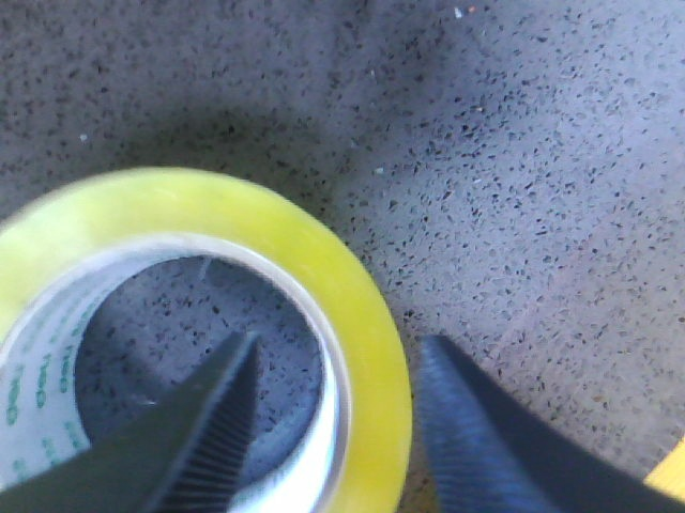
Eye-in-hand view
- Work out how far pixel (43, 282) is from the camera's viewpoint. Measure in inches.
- 4.4 inches.
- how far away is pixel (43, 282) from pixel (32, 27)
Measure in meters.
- 0.093 meters.
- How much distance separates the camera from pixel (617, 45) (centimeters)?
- 19.2 centimeters.
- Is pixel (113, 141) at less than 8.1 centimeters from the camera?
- No.
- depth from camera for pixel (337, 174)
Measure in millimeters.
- 175 millimeters.
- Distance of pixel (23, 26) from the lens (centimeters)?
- 15.8 centimeters.
